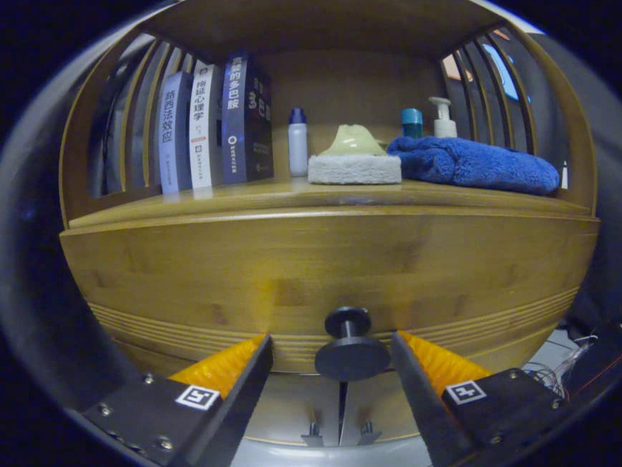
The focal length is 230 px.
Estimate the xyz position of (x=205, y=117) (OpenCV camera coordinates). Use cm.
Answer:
(-16.2, -20.2, 28.4)

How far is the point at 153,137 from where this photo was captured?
0.877 feet

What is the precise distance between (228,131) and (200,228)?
0.787 ft

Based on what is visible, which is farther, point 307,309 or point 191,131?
point 191,131

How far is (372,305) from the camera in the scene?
0.431ft

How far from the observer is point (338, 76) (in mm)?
386

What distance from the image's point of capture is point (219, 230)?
12.3cm

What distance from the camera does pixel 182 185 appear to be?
0.314m

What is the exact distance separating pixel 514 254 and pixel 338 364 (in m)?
0.142

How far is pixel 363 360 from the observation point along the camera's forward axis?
0.105m

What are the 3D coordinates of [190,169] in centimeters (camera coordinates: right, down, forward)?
(-19.1, -11.8, 32.1)

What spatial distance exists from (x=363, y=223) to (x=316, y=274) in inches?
1.62

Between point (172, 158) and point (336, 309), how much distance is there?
13.07 inches

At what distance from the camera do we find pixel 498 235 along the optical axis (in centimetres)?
11.2

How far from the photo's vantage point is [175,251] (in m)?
0.129

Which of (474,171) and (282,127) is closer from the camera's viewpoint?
(474,171)

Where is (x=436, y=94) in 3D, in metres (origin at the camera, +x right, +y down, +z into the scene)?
(0.267, -0.367, 0.379)

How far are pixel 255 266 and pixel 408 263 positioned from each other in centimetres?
8.6

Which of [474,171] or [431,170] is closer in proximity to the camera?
[474,171]

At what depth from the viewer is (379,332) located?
13.8 centimetres

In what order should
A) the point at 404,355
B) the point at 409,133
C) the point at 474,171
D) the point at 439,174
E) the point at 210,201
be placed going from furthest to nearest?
the point at 409,133 > the point at 439,174 > the point at 474,171 > the point at 210,201 > the point at 404,355

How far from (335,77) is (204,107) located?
282 mm

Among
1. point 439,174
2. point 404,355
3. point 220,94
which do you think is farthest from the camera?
point 220,94
